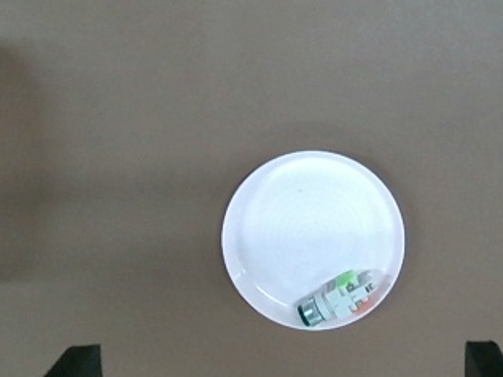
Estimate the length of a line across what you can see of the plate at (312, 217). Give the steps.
Actual span ≈ 18.4 cm
Edges: (222, 240), (403, 240)
Span in pixels = 403 - 222 = 181 px
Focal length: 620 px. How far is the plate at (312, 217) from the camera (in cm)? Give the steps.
Depth = focal length × actual span / span in pixels = 620 × 18.4 / 181 = 63.0 cm
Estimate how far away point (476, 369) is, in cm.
13.8
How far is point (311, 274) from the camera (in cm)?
63.7
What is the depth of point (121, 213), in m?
0.642
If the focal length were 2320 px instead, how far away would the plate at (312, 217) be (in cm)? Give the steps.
Depth = focal length × actual span / span in pixels = 2320 × 18.4 / 181 = 235.8 cm
